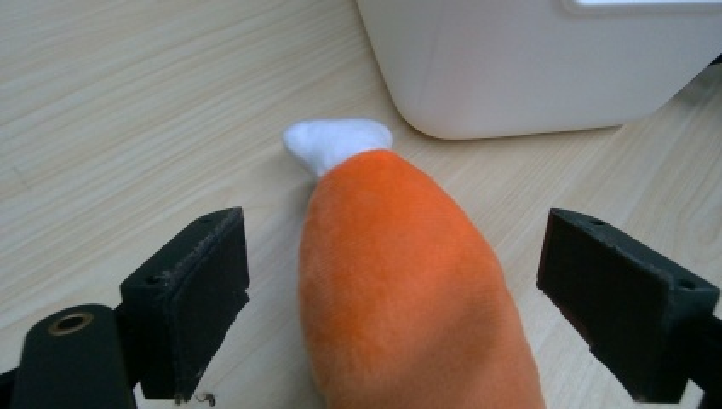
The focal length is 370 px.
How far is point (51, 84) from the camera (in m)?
0.208
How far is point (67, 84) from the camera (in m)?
0.209
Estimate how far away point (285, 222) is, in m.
0.176
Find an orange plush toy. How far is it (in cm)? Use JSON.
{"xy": [418, 345], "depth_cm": 10.6}
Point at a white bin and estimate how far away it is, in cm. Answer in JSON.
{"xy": [503, 67], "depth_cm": 15.8}
